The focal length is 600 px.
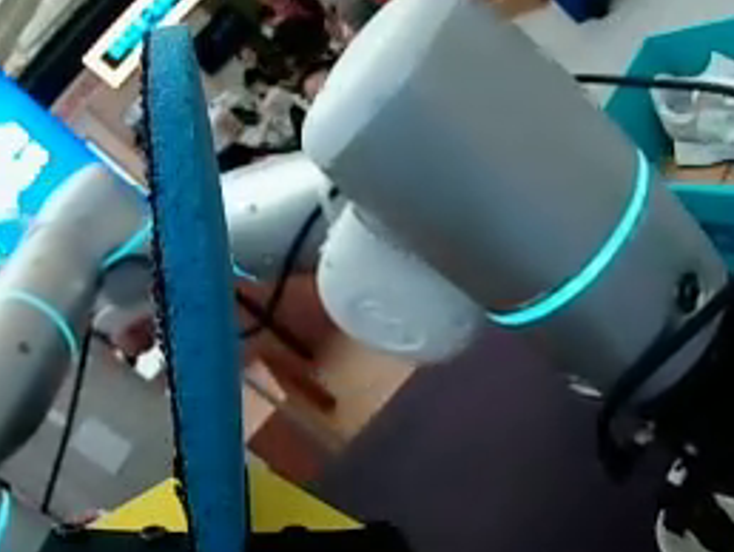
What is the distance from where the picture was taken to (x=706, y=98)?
65.5cm

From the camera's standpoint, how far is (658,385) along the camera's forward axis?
24.0 cm

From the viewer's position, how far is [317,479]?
3.246 ft

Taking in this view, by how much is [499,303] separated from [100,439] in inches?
35.89

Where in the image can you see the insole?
[197,374]

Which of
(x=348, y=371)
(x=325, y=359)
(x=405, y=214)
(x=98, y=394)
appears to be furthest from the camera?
(x=325, y=359)

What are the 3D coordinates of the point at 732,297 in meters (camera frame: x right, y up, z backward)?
(0.163, -0.011, -0.229)

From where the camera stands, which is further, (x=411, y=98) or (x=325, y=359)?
(x=325, y=359)

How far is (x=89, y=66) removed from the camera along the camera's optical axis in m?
6.12

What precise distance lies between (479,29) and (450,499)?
656 mm

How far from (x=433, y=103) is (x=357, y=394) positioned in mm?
2561

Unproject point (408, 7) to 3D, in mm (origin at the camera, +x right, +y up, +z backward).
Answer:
(17, 91, -191)

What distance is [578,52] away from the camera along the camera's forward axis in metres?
3.31

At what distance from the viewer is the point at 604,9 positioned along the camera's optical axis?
129.17 inches

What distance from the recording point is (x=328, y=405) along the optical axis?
2.69 meters

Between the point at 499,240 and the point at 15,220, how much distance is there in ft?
4.56

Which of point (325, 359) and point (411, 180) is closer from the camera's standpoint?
point (411, 180)

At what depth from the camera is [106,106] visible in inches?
249.89
